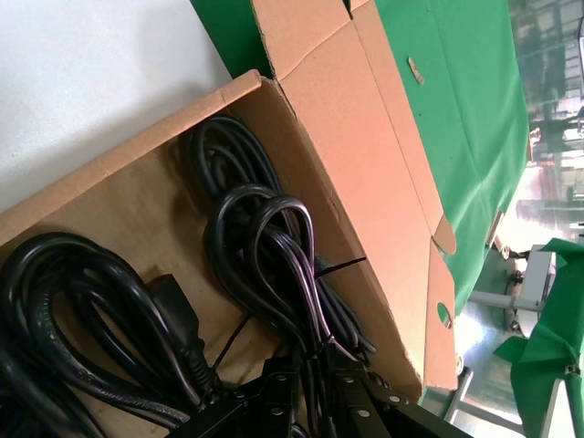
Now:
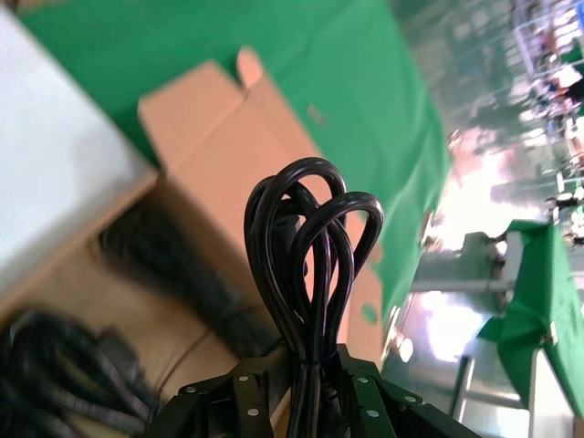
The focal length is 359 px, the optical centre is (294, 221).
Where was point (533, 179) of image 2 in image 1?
[563, 201]
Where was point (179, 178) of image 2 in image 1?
[284, 91]
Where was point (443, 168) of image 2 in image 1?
[521, 167]
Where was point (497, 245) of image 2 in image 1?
[517, 261]
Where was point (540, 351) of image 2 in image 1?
[562, 382]
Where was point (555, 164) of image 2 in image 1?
out of view
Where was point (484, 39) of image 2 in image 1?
[545, 45]
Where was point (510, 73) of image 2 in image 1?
[564, 86]
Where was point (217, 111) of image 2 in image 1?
[327, 25]
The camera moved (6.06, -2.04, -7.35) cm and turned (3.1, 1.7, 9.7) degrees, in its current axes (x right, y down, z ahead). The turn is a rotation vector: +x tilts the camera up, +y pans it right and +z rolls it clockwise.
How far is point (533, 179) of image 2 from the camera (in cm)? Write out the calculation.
Match in image 1: (563, 201)
Lens distortion: small
Corrected for the turn = (563, 201) rotated by (-3.1, -1.7, -9.7) degrees = (540, 178)
Parallax in x = 540 − 533 = 7 px, too small to triangulate
Depth by eye ≈ 446.2 cm
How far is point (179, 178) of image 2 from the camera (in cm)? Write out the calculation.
Match in image 1: (284, 91)
Lens distortion: small
Corrected for the turn = (284, 91) rotated by (-3.1, -1.7, -9.7) degrees = (254, 117)
Parallax in x = 254 − 179 = 75 px
Pixels from centre = 254 − 294 = -40 px
Depth = (focal length × move right − pixels from centre × move ahead) / parallax = (359 × 6.06 − (-40) × (-7.35)) / 75 = (2175.54 − 294) / 75 = 1881.54 / 75 = 25.1 cm
